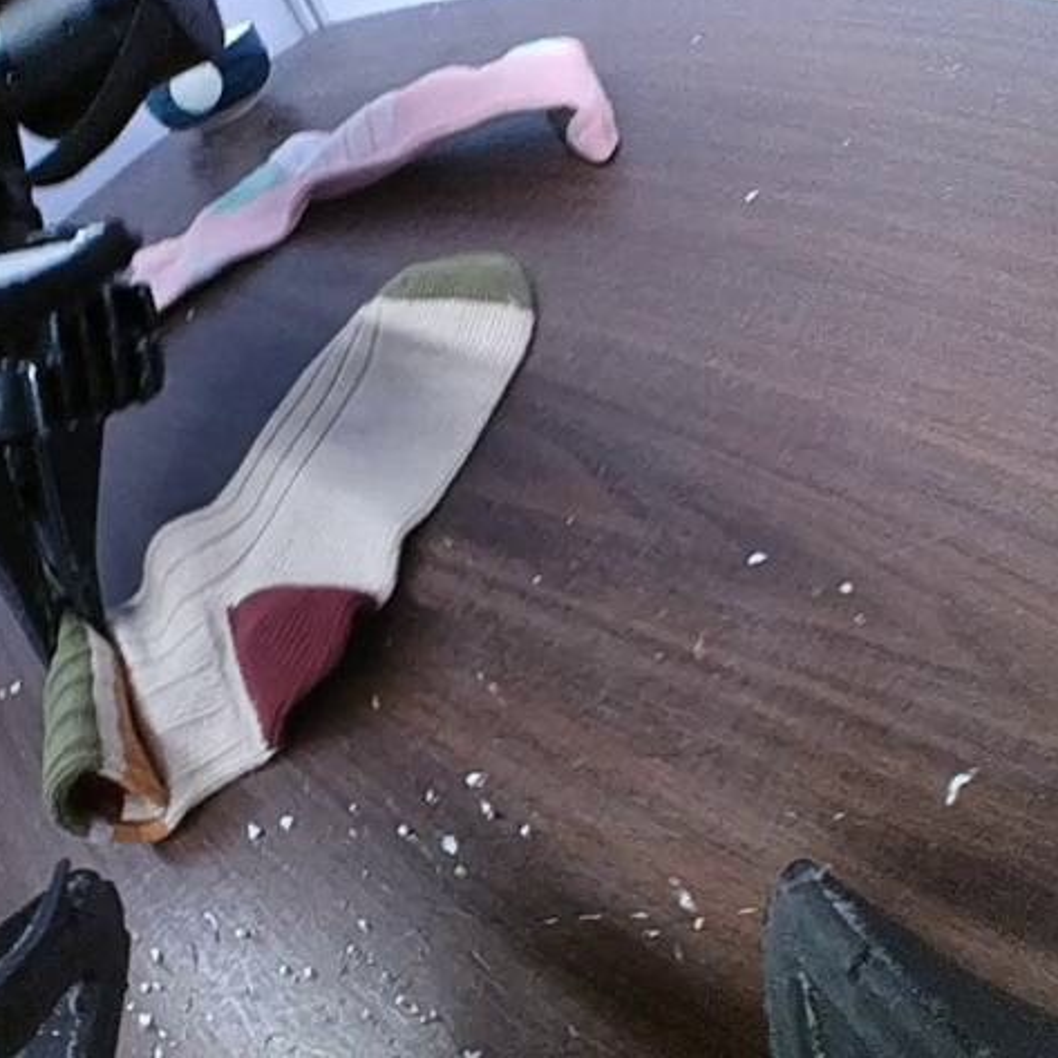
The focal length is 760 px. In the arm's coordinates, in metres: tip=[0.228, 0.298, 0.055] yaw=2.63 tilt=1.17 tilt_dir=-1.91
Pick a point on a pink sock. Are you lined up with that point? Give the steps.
Pink sock: at (544, 74)
Spot straight below the gripper: (537, 960)
Offset right in the picture ≈ 0.051 m
Offset up in the picture ≈ 0.311 m
Picture right, in the arm's axes = (cos(yaw), sin(yaw)) = (cos(2.63), sin(2.63)) = (-0.872, 0.490)
Picture up, in the arm's axes = (-sin(yaw), cos(yaw)) = (-0.490, -0.872)
Move = offset right × picture right + offset up × picture up = 0.051 × (-0.872, 0.490) + 0.311 × (-0.490, -0.872) = (-0.197, -0.246) m
New position = tip + move = (0.228, 0.298) + (-0.197, -0.246) = (0.031, 0.052) m
Distance to move = √((-0.197)² + (-0.246)²) = 0.315 m
Lined up (within 0.02 m)? 0.315 ≥ 0.02, so no
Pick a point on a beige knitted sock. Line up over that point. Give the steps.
Beige knitted sock: at (235, 622)
Spot straight below the gripper: (537, 960)
Offset right in the picture ≈ -0.072 m
Offset up in the picture ≈ 0.088 m
Picture right, in the arm's axes = (cos(yaw), sin(yaw)) = (cos(2.63), sin(2.63)) = (-0.872, 0.490)
Picture up, in the arm's axes = (-sin(yaw), cos(yaw)) = (-0.490, -0.872)
Move = offset right × picture right + offset up × picture up = -0.072 × (-0.872, 0.490) + 0.088 × (-0.490, -0.872) = (0.020, -0.112) m
New position = tip + move = (0.228, 0.298) + (0.020, -0.112) = (0.248, 0.186) m
Distance to move = √(0.020² + (-0.112)²) = 0.114 m
Lined up already (within 0.02 m)? 0.114 ≥ 0.02, so no
